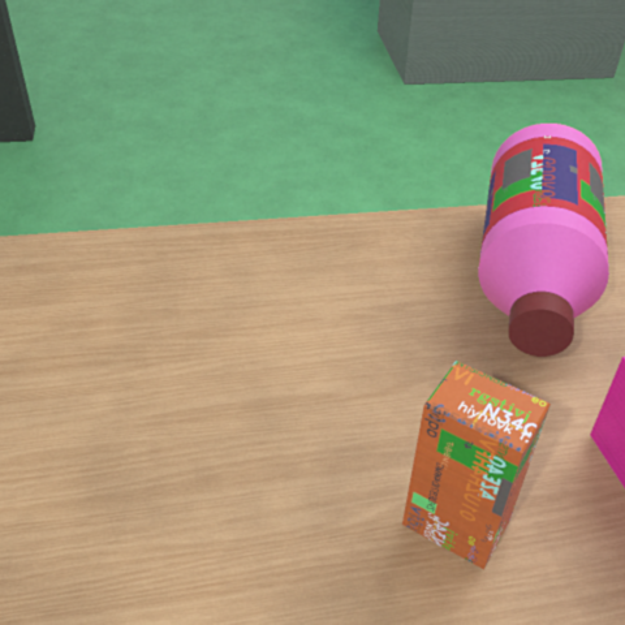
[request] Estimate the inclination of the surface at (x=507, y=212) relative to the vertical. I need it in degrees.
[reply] 44°
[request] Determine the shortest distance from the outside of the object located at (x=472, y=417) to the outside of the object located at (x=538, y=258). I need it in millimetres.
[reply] 75 millimeters
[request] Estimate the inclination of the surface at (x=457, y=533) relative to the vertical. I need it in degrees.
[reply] 0°
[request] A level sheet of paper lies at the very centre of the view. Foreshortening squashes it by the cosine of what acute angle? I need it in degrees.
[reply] 47°
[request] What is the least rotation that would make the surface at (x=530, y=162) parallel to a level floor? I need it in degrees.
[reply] 26°
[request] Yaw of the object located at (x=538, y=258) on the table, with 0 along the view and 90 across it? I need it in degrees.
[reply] 12°
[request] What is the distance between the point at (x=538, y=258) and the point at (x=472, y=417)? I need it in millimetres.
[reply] 130 millimeters
